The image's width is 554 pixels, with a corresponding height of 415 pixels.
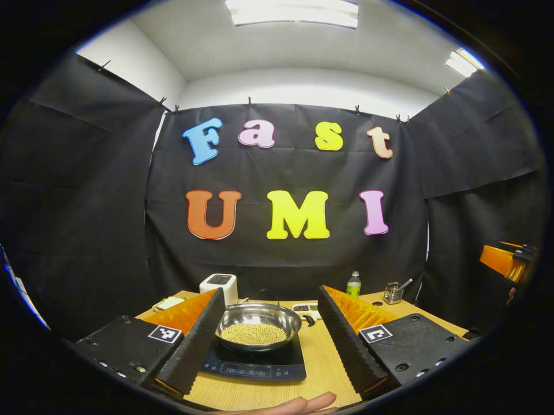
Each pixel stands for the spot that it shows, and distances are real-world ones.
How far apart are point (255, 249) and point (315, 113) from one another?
40.96 inches

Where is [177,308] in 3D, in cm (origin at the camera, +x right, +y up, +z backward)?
(-6.4, -7.4, -8.9)

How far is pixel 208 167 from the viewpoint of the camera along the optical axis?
3.287 ft

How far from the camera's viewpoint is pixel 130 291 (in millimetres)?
644

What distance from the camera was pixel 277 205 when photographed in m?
0.960

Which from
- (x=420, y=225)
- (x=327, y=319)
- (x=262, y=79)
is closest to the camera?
(x=327, y=319)

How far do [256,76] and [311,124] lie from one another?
937 mm

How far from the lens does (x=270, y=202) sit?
0.958 metres

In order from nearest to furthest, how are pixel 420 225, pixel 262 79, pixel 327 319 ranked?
pixel 327 319
pixel 420 225
pixel 262 79

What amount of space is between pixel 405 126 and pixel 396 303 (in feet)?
4.409

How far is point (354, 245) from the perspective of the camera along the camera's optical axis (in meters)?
0.910

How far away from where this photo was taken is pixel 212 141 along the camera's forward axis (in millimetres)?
1036

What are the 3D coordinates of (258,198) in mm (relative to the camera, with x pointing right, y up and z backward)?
(-97, 54, -977)

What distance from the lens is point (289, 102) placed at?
4.005 ft

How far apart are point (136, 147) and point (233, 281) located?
1.014 metres

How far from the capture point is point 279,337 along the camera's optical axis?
0.378 metres

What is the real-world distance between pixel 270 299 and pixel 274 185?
2.264ft

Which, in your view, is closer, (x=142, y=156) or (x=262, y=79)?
(x=142, y=156)

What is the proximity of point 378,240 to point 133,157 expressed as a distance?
59.20 inches

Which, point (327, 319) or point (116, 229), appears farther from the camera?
point (116, 229)

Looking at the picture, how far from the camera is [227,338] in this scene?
366mm

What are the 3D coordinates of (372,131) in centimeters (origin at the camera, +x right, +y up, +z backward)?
(63.9, 57.7, -102.0)

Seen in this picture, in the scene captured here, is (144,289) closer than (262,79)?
Yes
